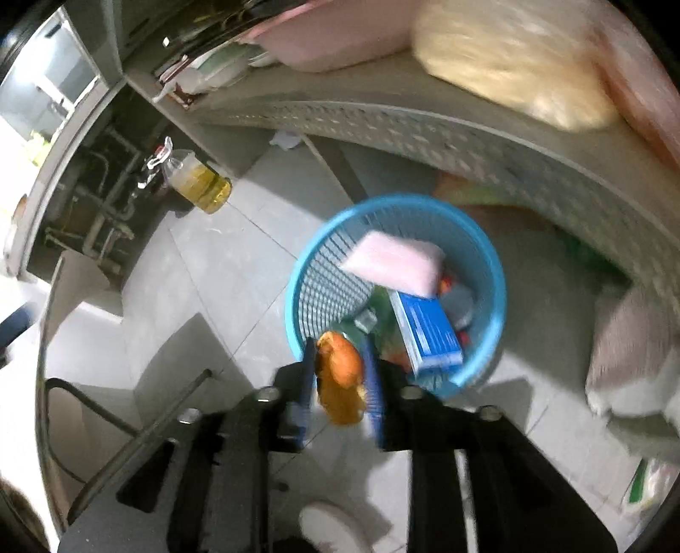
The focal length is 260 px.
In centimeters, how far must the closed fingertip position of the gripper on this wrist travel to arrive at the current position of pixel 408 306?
15.8

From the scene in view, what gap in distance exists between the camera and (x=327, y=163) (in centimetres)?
42.0

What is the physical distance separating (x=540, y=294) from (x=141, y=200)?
168.6 centimetres

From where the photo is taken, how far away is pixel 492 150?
0.421 ft

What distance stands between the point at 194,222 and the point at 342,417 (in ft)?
3.674

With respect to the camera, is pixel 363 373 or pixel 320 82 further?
pixel 320 82

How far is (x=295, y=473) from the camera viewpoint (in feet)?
1.415

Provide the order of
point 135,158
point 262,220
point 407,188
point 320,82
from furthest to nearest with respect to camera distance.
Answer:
point 135,158 > point 262,220 > point 407,188 > point 320,82

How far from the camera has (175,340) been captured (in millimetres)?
759

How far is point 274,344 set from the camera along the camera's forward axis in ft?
1.880

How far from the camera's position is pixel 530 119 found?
10.0 centimetres

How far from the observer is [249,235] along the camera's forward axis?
76.5 cm

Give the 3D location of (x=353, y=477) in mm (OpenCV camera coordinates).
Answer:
(30, 363, 386)

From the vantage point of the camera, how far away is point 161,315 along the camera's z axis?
0.858 meters

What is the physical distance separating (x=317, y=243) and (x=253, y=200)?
604 mm

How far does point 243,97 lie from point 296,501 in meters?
0.777

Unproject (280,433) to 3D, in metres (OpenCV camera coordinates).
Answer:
(-0.016, 0.044, 0.066)

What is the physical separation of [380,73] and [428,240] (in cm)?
22.0

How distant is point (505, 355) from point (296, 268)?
36.4cm

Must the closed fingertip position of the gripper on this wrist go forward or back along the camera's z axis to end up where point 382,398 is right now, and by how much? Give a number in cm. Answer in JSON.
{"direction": "back", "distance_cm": 5.2}

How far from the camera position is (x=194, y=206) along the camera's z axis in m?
1.049

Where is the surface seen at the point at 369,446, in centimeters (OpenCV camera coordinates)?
(5.8, 29.5, 40.1)

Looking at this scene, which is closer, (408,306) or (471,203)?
(408,306)

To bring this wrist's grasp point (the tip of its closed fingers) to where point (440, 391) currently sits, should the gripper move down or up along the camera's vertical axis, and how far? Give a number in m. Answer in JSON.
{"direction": "down", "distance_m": 0.061}

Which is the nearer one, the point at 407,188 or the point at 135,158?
the point at 407,188

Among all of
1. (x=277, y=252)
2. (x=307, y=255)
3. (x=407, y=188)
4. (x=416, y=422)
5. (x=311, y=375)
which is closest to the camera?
(x=416, y=422)

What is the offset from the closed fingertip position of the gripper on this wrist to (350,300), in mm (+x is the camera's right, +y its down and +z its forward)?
(19, -6, 274)
